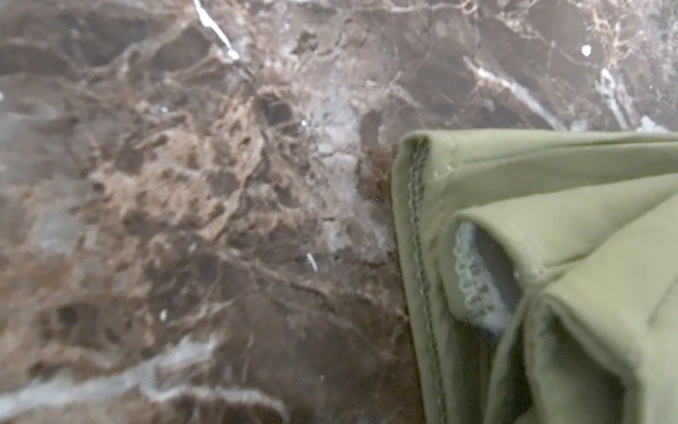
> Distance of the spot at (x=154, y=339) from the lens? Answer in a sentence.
In camera coordinates, the spot at (x=154, y=339) has a depth of 90 millimeters.
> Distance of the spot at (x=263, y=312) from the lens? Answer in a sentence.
In camera coordinates, the spot at (x=263, y=312) has a depth of 100 millimeters.
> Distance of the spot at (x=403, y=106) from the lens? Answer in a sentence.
In camera coordinates, the spot at (x=403, y=106) has a depth of 122 millimeters.
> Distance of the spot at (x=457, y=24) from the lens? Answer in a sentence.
In camera coordinates, the spot at (x=457, y=24) has a depth of 135 millimeters.
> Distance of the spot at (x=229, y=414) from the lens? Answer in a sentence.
In camera coordinates, the spot at (x=229, y=414) has a depth of 96 millimeters.
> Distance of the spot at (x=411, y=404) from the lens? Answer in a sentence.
In camera coordinates, the spot at (x=411, y=404) has a depth of 117 millimeters.
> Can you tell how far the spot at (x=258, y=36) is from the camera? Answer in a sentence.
The range from the camera to the spot at (x=258, y=36) is 103 millimeters.
